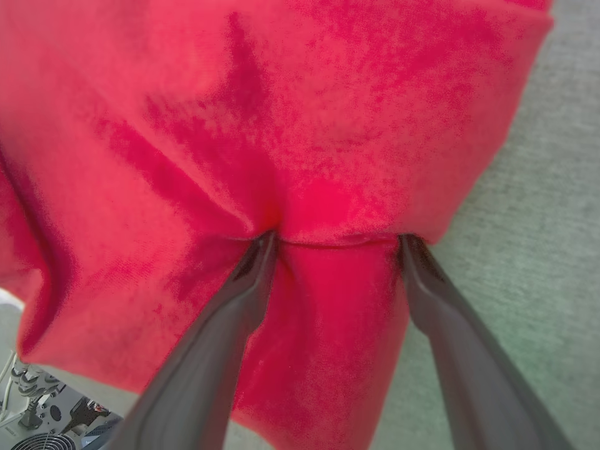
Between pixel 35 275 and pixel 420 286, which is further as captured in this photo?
pixel 35 275

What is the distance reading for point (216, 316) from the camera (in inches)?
2.98

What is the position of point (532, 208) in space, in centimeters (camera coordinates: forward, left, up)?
(7.4, -6.1, 0.4)

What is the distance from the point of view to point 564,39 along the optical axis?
0.213ft

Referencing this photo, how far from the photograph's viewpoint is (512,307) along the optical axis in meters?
0.079

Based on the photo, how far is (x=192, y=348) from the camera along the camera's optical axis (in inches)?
2.70

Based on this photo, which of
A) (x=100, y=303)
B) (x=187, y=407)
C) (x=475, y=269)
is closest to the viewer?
(x=187, y=407)

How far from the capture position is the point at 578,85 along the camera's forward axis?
0.213 ft

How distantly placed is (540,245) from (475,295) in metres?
0.022

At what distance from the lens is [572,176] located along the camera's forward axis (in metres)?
0.068

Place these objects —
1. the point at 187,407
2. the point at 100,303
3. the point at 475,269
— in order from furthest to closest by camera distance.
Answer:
the point at 100,303 → the point at 475,269 → the point at 187,407

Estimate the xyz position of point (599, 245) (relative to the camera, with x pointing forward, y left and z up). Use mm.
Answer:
(68, -75, -5)

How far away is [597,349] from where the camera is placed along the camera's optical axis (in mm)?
72

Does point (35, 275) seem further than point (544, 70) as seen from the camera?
Yes

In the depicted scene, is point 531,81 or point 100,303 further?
point 100,303

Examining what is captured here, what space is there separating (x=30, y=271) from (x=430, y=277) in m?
0.195

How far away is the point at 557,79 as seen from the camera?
0.067 meters

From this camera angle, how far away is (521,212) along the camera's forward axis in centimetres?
7.5

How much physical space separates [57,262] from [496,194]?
20.0 cm

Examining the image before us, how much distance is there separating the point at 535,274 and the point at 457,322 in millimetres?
30

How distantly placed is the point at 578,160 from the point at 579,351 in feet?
0.169

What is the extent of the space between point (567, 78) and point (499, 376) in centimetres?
7.1

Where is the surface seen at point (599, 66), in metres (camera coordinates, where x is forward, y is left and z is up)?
(0.063, -0.071, 0.038)
